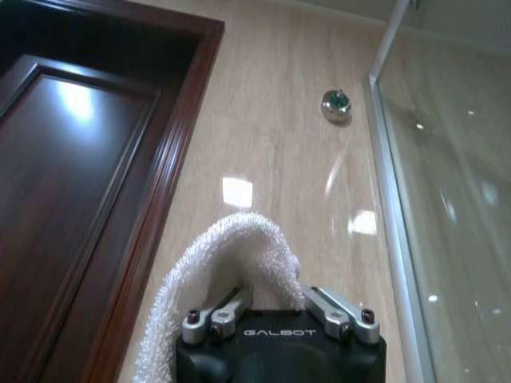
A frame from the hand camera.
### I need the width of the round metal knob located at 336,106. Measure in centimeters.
Somewhere near 9.4 cm.

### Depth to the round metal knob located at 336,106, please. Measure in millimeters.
The camera is 823 mm from the round metal knob located at 336,106.

